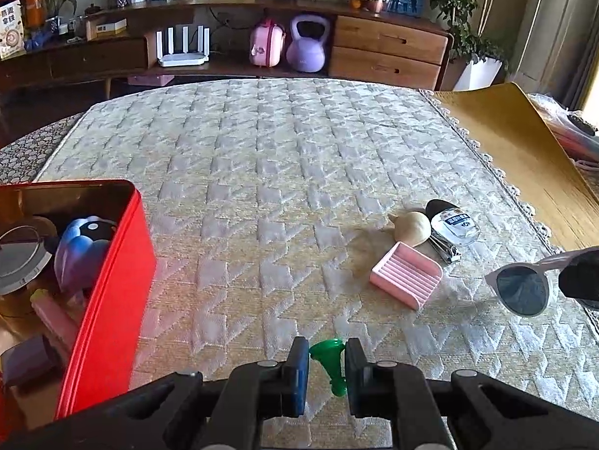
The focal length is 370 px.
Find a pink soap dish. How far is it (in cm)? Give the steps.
Position in the image: (404, 273)
Opposite edges: (382, 259), (433, 290)
Size in pixels = sqrt((433 - 382)^2 + (290 - 259)^2) = 60 px
Physical size ≈ 4.3 cm
Distance = focal length * physical size / size in pixels = 370 * 4.3 / 60 = 26.5 cm
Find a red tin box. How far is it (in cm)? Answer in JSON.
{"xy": [130, 266], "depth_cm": 18.4}
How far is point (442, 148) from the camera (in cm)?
41.8
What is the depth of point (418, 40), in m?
1.34
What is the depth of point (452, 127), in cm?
47.4
